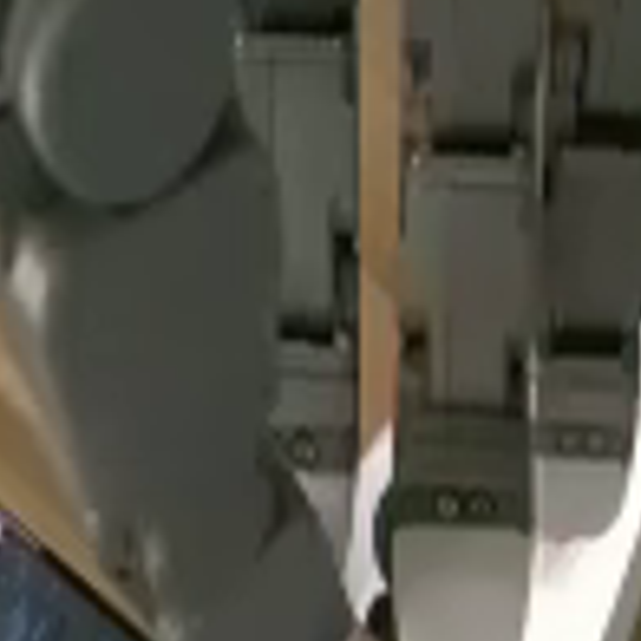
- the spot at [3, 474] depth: 2511mm
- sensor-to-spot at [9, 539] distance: 855mm
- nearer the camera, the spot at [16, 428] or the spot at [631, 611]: the spot at [631, 611]
